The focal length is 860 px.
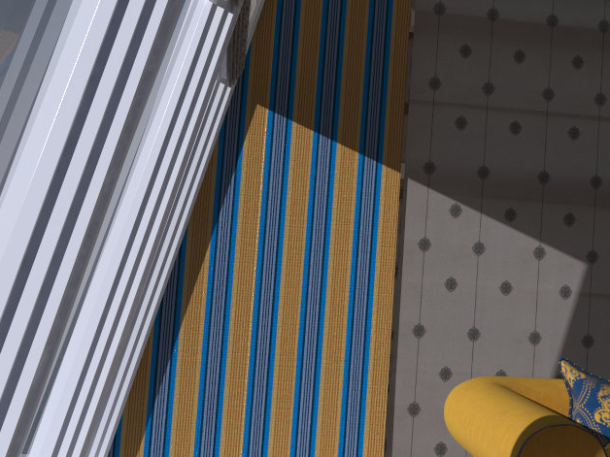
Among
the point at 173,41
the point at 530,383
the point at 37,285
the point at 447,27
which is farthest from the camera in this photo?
the point at 173,41

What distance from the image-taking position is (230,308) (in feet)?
15.1

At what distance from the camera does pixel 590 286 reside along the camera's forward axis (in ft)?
15.8

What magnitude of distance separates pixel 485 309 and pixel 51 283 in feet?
11.6

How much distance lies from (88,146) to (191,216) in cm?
303

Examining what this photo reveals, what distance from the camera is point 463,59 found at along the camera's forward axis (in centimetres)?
480

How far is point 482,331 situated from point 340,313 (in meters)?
0.80

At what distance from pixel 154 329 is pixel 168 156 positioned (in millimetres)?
1706

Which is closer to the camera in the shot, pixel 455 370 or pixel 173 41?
pixel 455 370

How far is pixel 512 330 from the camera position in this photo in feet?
15.7

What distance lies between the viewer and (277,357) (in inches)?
182

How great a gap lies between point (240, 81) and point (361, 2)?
2.64 feet

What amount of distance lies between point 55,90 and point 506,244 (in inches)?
119

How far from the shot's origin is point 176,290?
4.59m

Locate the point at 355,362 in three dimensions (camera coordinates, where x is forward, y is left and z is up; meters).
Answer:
(4.67, -0.27, -0.72)

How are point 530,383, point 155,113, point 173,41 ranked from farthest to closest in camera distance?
point 173,41, point 155,113, point 530,383

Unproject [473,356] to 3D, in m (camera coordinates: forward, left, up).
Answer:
(4.76, -0.93, -0.71)

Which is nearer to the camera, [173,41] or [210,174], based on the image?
[210,174]

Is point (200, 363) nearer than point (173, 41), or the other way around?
point (200, 363)

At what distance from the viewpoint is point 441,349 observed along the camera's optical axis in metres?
4.74

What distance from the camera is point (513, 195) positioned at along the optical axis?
481 centimetres

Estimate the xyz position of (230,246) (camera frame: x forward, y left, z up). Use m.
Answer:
(4.62, 0.40, -0.10)

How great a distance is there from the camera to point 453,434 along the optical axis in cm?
343
